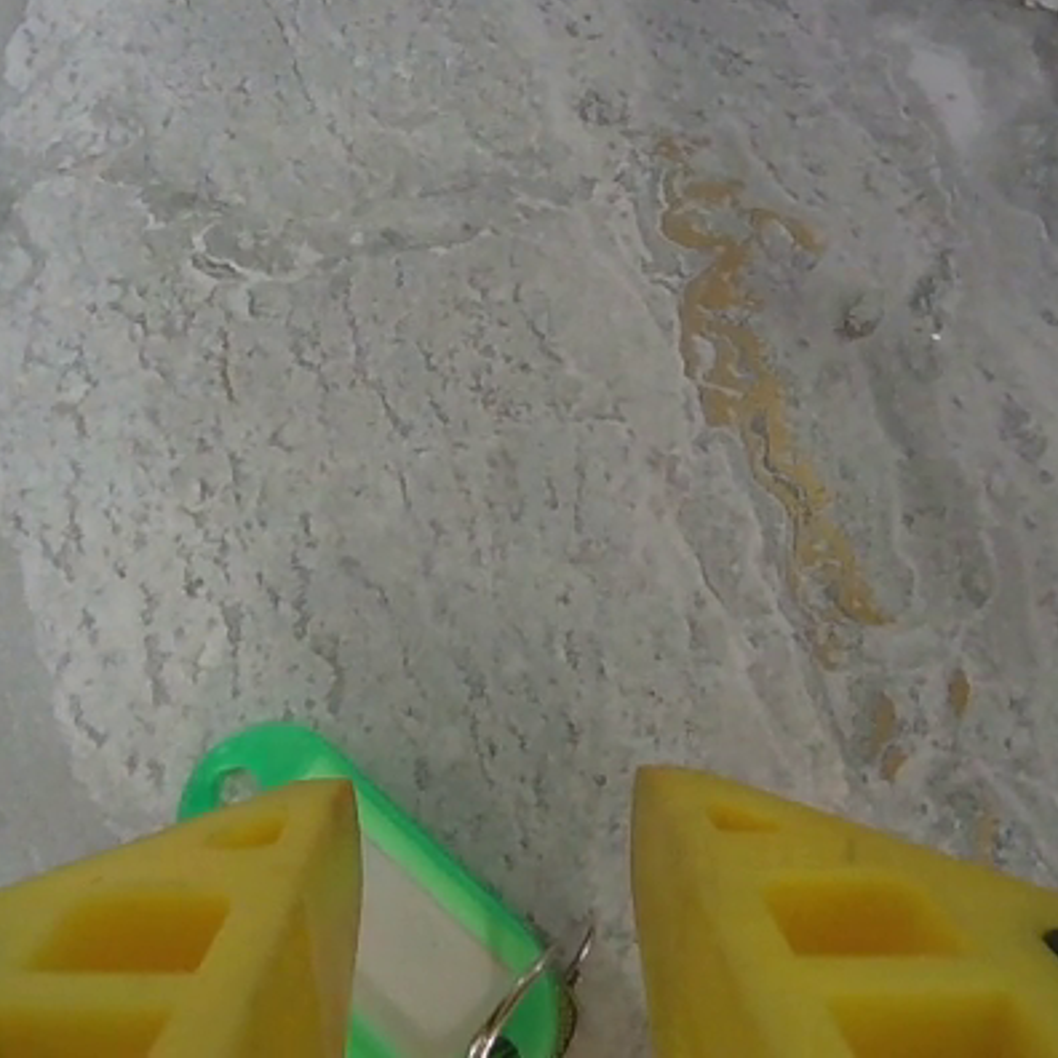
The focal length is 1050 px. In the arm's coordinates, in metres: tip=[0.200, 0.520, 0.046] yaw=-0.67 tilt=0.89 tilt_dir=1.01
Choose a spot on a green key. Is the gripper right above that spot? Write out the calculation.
Green key: pixel (415, 925)
Going straight down, the gripper lands at: (524, 830)
Error right in the picture ≈ -0.012 m
Error up in the picture ≈ -0.009 m
Picture right, in the arm's axes = (cos(yaw), sin(yaw)) = (cos(-0.67), sin(-0.67)) = (0.784, -0.621)
Picture up, in the arm's axes = (-sin(yaw), cos(yaw)) = (0.621, 0.784)
Move = error right × picture right + error up × picture up = -0.012 × (0.784, -0.621) + (-0.009) × (0.621, 0.784) = (-0.015, 0.000) m
Goal = tip + move = (0.200, 0.520) + (-0.015, 0.000) = (0.185, 0.520) m
Distance to move = √((-0.015)² + 0.000²) = 0.015 m
Lined up (within 0.02 m)? 0.015 < 0.02, so yes
